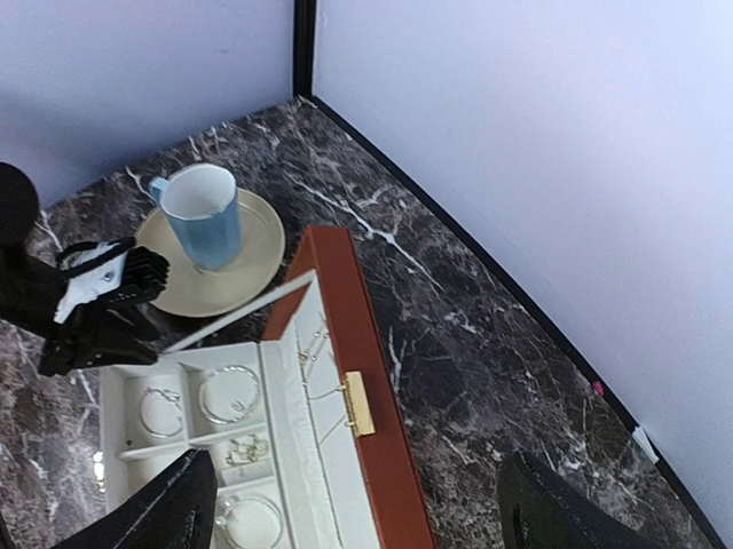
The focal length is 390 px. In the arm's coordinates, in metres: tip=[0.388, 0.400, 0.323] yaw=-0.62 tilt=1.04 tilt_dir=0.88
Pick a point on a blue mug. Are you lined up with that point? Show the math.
Blue mug: at (197, 199)
Spot straight below the gripper: (325, 494)
Error right in the picture: about -0.162 m
Error up in the picture: about 0.304 m
Picture right, in the arm's axes = (cos(yaw), sin(yaw)) = (cos(-0.62), sin(-0.62)) = (0.814, -0.581)
Picture up, in the arm's axes = (-sin(yaw), cos(yaw)) = (0.581, 0.814)
Move = error right * picture right + error up * picture up = -0.162 * (0.814, -0.581) + 0.304 * (0.581, 0.814) = (0.045, 0.342) m
Target = tip + move = (0.388, 0.400) + (0.045, 0.342) = (0.433, 0.742) m
Distance to move = sqrt(0.045^2 + 0.342^2) = 0.345 m
Lined up (within 0.02 m)? 0.345 >= 0.02, so no
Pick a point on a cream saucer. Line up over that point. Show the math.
Cream saucer: at (197, 292)
Spot straight below the gripper: (325, 494)
Error right in the picture: about -0.158 m
Error up in the picture: about 0.223 m
Picture right, in the arm's axes = (cos(yaw), sin(yaw)) = (cos(-0.62), sin(-0.62)) = (0.814, -0.581)
Picture up, in the arm's axes = (-sin(yaw), cos(yaw)) = (0.581, 0.814)
Move = error right * picture right + error up * picture up = -0.158 * (0.814, -0.581) + 0.223 * (0.581, 0.814) = (0.001, 0.273) m
Target = tip + move = (0.388, 0.400) + (0.001, 0.273) = (0.389, 0.673) m
Distance to move = sqrt(0.001^2 + 0.273^2) = 0.273 m
Lined up before the move (within 0.02 m)? 0.273 >= 0.02, so no
